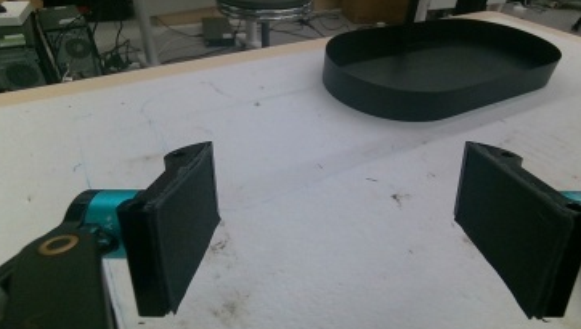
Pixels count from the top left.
Could you estimate how far the point at [482, 151] is from the camera, in inches?
3.7
How far from the camera would you say the point at [400, 265] is, in inches?
7.6
Please report the distance between the lens and the point at [546, 231]. (Unit: inches)
2.8
How far from the point at [344, 97] is the point at [249, 164], in inches?
4.9
Okay, the point at [392, 243] versus the point at [344, 97]: which one's closer to the camera?
point at [392, 243]
Is the point at [249, 164] nearer than 7 inches to the camera or not?
no
Say how far the point at [392, 243] is from the point at [482, 151]. (Unit: inches)
4.8
